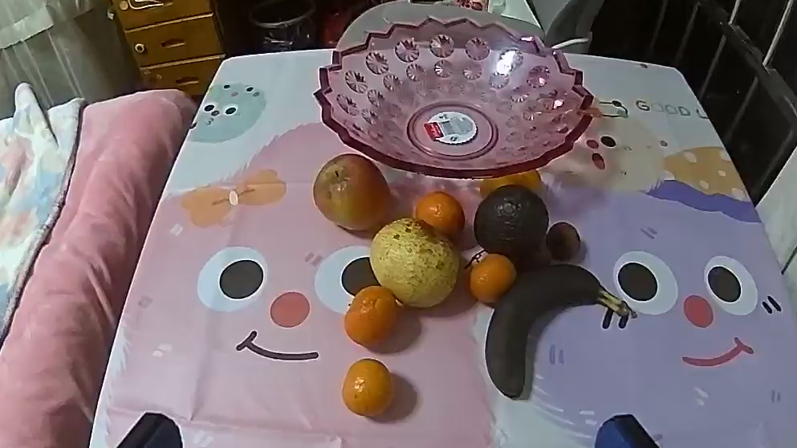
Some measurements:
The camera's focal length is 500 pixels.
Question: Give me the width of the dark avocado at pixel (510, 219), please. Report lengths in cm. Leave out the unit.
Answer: 5.8

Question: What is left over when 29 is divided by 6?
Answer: The remainder is 5.

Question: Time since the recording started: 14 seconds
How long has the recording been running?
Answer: The recording has been running for 14 seconds.

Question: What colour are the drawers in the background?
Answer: Yellowish brown

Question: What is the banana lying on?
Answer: The banana is lying on a tablecloth printed with cartoon faces.

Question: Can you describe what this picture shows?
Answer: An assortment of fruit and a see-through pink bowl sit on a table covered with a cartoon-face tablecloth, with a pink padded seat or bed to the left.

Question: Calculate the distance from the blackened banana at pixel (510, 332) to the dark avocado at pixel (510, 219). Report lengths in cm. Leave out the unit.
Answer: 8.6

